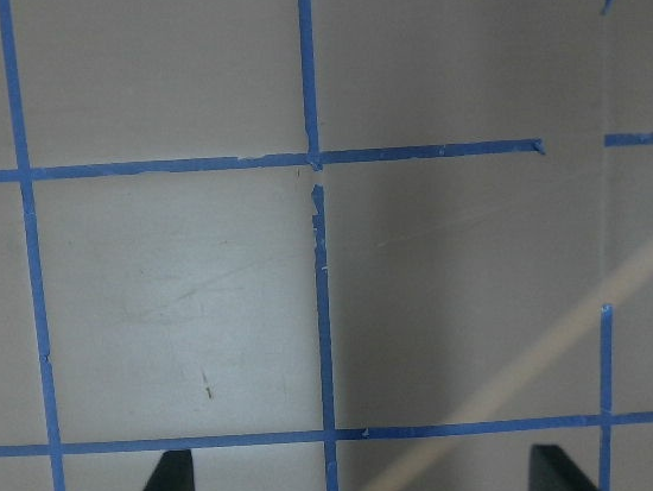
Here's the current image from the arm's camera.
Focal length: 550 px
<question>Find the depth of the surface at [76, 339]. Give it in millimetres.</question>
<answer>~465 mm</answer>
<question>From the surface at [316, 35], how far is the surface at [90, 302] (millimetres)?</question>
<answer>~290 mm</answer>
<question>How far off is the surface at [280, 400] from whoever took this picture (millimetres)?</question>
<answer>~474 mm</answer>
